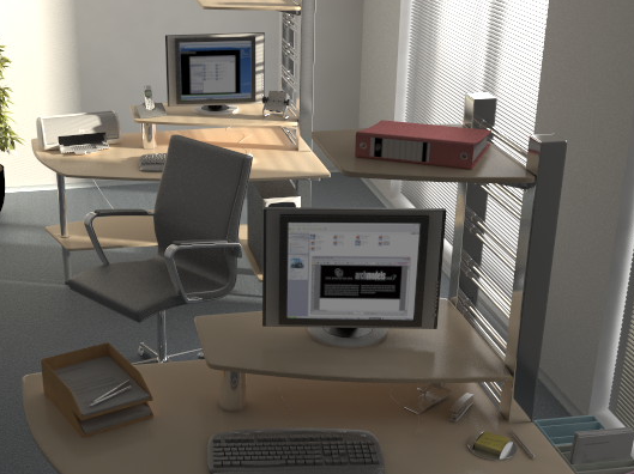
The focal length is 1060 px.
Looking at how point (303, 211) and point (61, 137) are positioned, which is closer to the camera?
point (303, 211)

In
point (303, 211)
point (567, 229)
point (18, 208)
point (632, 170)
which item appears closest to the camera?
point (303, 211)

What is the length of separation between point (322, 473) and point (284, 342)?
0.52 m

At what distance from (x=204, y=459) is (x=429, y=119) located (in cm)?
388

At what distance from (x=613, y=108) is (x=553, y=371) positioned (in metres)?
1.25

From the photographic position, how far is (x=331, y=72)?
7492 mm

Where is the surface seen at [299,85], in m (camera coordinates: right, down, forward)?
(-0.10, -0.78, 5.53)

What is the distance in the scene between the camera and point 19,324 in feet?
17.3

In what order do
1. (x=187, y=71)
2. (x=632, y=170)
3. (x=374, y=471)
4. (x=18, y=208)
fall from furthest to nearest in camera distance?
(x=18, y=208), (x=187, y=71), (x=632, y=170), (x=374, y=471)

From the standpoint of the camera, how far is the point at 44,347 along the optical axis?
504 cm

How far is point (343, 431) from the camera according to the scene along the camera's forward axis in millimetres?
2986

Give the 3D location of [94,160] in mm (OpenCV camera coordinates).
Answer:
(-1150, -395, 5436)

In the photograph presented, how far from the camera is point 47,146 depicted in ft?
18.3

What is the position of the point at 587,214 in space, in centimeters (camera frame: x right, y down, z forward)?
(108, -8, 443)

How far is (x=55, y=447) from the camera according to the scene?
2.90 meters

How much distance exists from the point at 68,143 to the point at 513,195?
3.22 metres

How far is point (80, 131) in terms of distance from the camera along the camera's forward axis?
562 cm

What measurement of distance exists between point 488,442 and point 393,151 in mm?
843

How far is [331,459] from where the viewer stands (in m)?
2.85

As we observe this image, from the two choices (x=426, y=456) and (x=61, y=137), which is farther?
(x=61, y=137)

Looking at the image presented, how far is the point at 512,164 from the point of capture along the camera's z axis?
2.94 m

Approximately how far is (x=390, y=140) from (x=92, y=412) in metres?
1.12

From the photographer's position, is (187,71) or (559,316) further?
(187,71)
